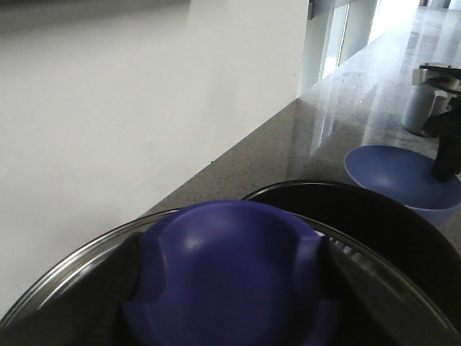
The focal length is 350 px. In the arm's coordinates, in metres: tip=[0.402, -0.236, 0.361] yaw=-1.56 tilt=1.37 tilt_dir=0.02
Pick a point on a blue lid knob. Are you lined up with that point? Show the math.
Blue lid knob: at (227, 277)
Spot straight below the gripper: (229, 259)
Error right in the image ≈ 0.000 m
Error up in the image ≈ -0.017 m
Image right, in the arm's axes = (cos(yaw), sin(yaw)) = (cos(-1.56), sin(-1.56)) = (0.011, -1.000)
Image up, in the arm's axes = (-sin(yaw), cos(yaw)) = (1.000, 0.011)
Move = error right × image right + error up × image up = 0.000 × (0.011, -1.000) + (-0.017) × (1.000, 0.011) = (-0.017, 0.000) m
Goal = tip + move = (0.402, -0.236) + (-0.017, 0.000) = (0.385, -0.236) m
Distance to move = √((-0.017)² + 0.000²) = 0.017 m
Lined up (within 0.02 m)? 0.017 < 0.02, so yes
